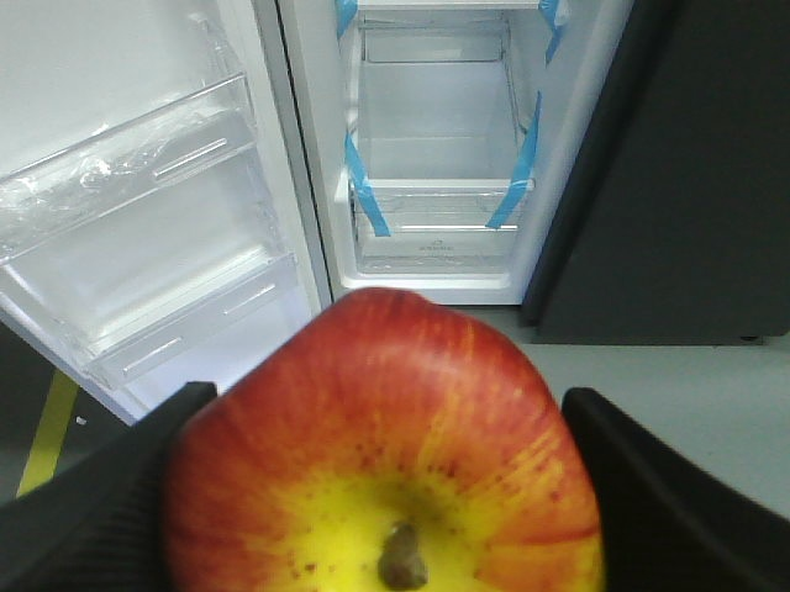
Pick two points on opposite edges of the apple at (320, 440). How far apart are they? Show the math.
True size ~ 5.8 cm
Opposite edges: (180, 440), (572, 440)
Size in pixels = 572 - 180 = 392 px
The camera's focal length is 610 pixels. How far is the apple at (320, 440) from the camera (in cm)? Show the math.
Depth = focal length * true size / size in pixels = 610 * 5.8 / 392 = 9.0 cm
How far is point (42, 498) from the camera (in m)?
0.076
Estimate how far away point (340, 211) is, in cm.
98.3
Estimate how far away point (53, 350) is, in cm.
70.2
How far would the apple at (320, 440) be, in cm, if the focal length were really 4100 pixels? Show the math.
Depth = focal length * true size / size in pixels = 4100 * 5.8 / 392 = 60.7 cm
